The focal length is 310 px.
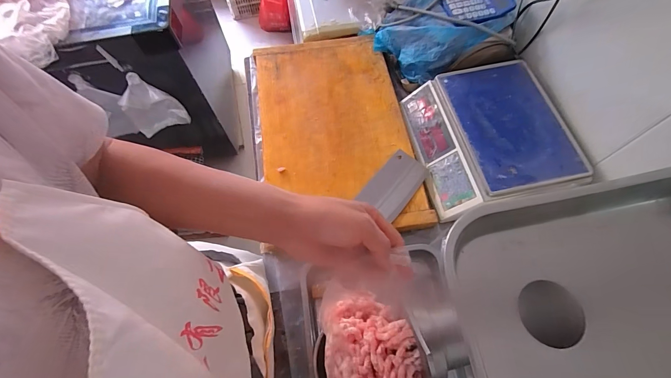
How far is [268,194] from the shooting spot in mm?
325

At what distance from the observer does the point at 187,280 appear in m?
0.28

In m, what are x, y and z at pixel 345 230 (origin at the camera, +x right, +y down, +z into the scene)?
(0.010, 0.041, 0.310)

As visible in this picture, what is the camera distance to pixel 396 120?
2.601 ft

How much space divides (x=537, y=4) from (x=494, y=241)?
0.73 m

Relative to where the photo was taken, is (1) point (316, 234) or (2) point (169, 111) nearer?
(1) point (316, 234)

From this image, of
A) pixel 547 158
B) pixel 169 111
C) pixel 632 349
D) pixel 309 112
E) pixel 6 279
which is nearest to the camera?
pixel 6 279

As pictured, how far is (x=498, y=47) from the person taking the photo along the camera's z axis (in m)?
0.78

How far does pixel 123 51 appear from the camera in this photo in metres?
1.00

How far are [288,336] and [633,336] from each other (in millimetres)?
513

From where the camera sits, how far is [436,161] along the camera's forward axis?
723mm

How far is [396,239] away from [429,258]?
311 mm

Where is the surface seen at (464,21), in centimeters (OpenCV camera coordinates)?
(31.2, -40.6, 75.7)

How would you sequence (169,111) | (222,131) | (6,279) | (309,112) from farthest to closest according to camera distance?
(222,131) → (169,111) → (309,112) → (6,279)

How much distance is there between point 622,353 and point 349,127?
2.062 ft

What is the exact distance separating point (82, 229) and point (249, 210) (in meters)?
0.14

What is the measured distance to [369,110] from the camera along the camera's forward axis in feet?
2.65

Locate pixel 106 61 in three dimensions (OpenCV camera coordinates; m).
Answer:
(-0.742, -0.413, 1.014)

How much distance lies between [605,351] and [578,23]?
0.68 meters

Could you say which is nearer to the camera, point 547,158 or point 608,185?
point 608,185

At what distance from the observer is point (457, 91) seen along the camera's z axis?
73.0cm

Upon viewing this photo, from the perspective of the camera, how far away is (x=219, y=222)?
1.110ft

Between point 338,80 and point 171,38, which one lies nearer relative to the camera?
point 338,80
